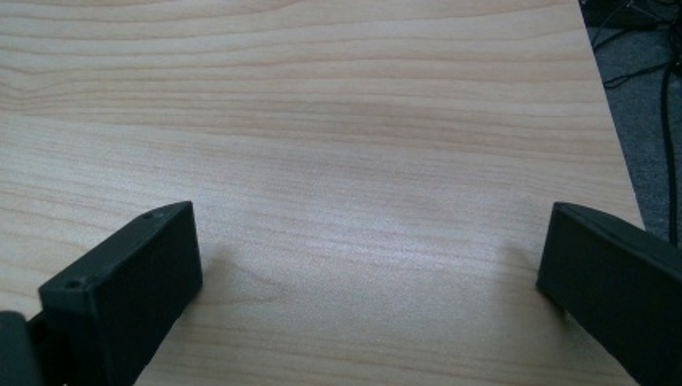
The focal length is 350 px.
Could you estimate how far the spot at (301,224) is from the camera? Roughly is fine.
Estimated at 11cm.
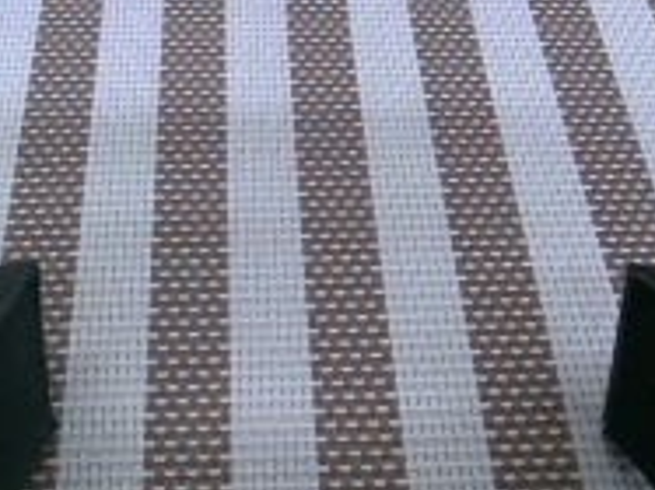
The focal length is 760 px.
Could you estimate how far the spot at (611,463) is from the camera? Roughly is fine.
Estimated at 10cm.
